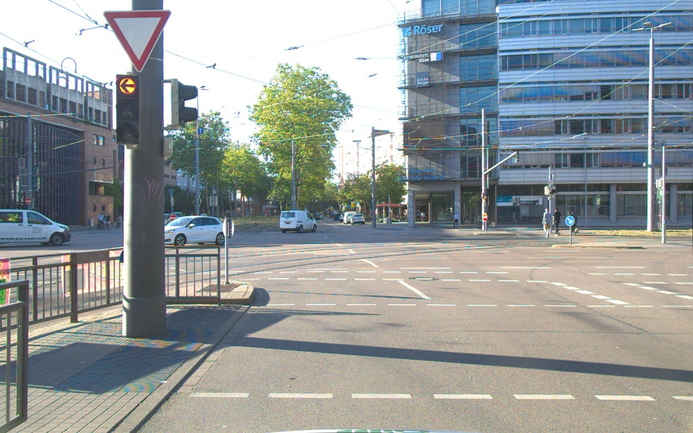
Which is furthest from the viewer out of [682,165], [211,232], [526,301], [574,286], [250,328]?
[682,165]

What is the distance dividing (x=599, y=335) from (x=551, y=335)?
24.4 inches

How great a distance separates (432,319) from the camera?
28.2ft

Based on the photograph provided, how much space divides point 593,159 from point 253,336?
5854 centimetres

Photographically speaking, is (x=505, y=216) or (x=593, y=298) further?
(x=505, y=216)

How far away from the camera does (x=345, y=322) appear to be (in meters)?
8.34

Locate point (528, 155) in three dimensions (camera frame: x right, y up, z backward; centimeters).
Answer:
(1818, 568, -6009)

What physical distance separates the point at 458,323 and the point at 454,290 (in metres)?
3.82

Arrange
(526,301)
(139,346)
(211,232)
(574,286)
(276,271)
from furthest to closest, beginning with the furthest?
1. (211,232)
2. (276,271)
3. (574,286)
4. (526,301)
5. (139,346)

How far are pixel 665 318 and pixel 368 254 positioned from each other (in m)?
14.6

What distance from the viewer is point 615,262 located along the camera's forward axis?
18646mm

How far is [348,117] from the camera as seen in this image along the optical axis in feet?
241

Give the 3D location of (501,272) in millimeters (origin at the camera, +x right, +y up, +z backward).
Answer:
(4010, -1530, -15699)

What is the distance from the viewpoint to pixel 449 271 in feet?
52.2

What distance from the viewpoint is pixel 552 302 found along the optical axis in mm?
10484

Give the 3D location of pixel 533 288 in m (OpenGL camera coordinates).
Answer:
(3.88, -1.55, -12.49)

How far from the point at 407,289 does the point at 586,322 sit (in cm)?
419

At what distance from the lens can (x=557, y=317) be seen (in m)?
8.99

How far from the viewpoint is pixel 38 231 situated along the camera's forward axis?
30159mm

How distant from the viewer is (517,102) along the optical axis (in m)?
60.4

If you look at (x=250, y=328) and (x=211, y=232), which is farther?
(x=211, y=232)

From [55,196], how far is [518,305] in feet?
238

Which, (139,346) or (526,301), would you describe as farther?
(526,301)
